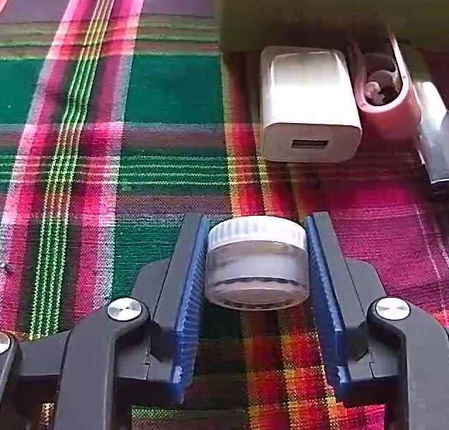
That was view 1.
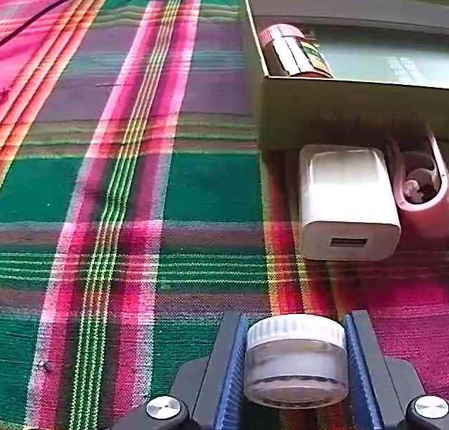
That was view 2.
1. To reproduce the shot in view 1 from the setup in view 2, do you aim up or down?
Down
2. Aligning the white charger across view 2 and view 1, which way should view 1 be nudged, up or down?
Down
